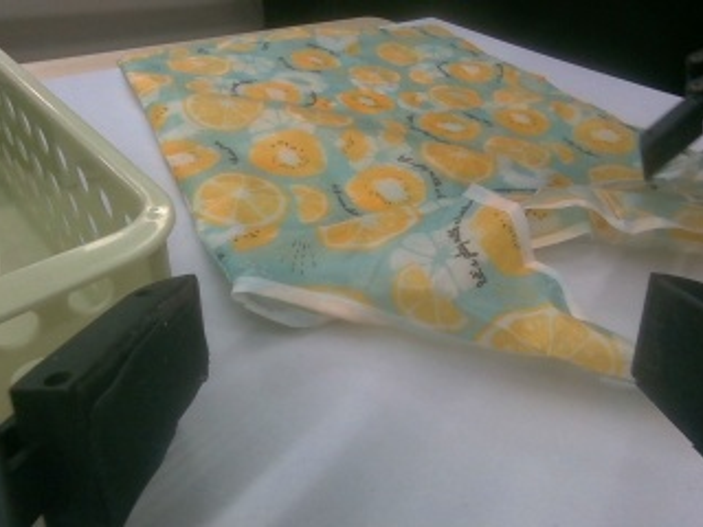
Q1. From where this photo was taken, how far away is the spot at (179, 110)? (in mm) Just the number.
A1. 322

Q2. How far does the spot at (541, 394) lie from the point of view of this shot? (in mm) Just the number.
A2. 181

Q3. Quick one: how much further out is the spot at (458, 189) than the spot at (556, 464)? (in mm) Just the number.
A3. 123

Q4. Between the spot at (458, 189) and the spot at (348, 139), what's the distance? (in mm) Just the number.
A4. 84

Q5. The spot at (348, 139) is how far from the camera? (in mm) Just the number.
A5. 318

